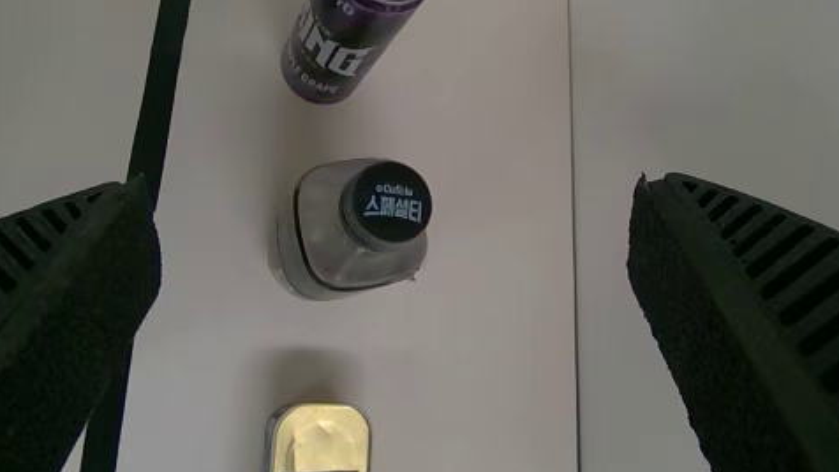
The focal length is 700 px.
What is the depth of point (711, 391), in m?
0.084
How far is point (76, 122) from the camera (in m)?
0.424
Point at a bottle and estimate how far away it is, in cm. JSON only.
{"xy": [323, 243], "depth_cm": 33.4}
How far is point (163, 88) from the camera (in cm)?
45.0
